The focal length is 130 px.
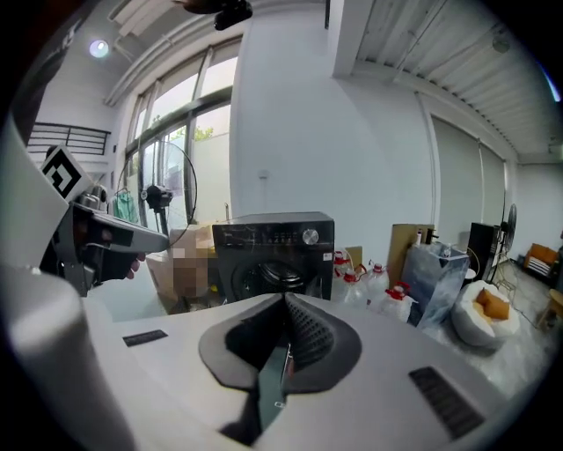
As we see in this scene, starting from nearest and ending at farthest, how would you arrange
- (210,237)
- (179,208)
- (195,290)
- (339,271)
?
1. (339,271)
2. (195,290)
3. (210,237)
4. (179,208)

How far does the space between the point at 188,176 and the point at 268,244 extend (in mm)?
2108

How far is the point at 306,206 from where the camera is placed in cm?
132.9

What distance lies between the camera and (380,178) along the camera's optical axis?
1161 mm

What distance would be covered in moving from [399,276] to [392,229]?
0.58m

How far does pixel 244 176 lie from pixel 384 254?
1.78m

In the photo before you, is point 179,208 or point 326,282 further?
point 179,208

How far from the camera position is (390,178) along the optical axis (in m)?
1.14

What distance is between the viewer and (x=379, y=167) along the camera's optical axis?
1144 mm

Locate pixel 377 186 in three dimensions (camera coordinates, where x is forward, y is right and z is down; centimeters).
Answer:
(118.0, 95.9, -40.9)

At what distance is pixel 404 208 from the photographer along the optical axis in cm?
116.3

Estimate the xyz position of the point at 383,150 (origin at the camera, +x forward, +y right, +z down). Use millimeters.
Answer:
(1100, 1047, -800)

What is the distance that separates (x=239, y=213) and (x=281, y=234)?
0.98m

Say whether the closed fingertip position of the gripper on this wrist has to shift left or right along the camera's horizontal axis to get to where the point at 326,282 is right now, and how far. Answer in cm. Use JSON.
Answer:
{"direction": "right", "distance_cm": 20.9}

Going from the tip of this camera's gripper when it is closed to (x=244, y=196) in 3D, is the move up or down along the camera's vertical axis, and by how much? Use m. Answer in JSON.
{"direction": "up", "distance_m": 0.373}

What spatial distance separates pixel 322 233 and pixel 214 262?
45.69 inches

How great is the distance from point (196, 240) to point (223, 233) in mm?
1101

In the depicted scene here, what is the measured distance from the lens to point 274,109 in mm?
1192

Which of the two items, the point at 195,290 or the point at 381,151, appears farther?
the point at 195,290

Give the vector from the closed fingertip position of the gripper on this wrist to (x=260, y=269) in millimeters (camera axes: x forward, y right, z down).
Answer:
(560, -117, 175)

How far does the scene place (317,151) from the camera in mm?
1217

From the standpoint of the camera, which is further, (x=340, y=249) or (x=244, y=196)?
(x=244, y=196)

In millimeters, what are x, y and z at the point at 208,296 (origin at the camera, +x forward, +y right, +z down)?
(1288, -857, 797)

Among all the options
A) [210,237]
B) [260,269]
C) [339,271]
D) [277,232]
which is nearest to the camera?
[277,232]

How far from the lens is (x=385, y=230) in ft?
4.06

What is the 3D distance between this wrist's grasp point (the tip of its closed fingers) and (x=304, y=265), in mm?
512

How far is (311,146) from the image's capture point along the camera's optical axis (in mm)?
1216
